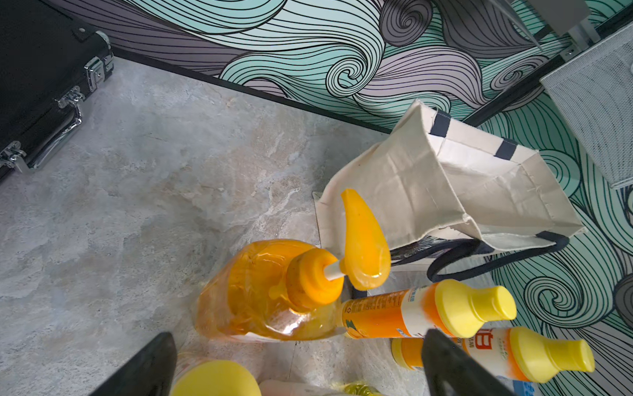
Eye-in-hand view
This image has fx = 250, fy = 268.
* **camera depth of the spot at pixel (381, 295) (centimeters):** 35
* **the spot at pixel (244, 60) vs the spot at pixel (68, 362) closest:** spot at pixel (68, 362)
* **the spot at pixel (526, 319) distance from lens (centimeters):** 70
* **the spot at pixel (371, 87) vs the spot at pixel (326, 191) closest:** spot at pixel (326, 191)
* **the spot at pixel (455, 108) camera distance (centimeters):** 78
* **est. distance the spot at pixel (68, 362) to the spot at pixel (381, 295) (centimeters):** 36
